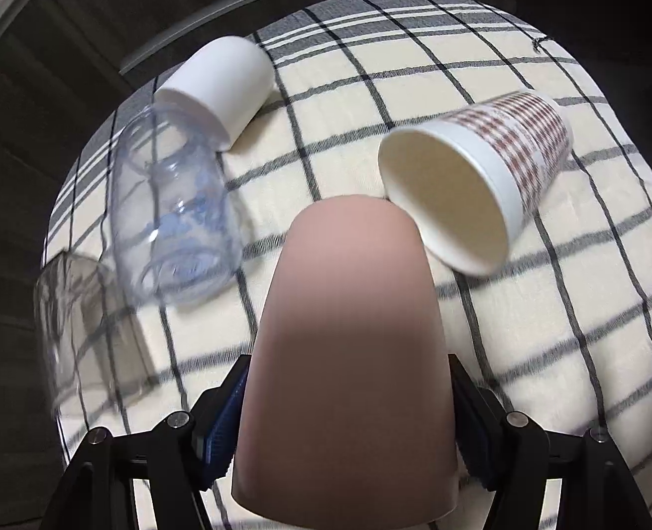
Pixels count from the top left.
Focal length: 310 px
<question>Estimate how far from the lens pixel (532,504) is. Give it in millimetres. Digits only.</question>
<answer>37</answer>
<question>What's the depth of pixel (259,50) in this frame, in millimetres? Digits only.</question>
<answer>165</answer>
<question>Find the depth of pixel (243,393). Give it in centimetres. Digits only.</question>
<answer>9.0</answer>
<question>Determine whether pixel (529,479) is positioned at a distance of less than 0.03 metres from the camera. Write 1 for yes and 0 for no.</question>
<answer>0</answer>
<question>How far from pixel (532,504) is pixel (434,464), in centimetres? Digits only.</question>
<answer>3.0</answer>
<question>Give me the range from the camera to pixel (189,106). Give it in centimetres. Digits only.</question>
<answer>15.0</answer>
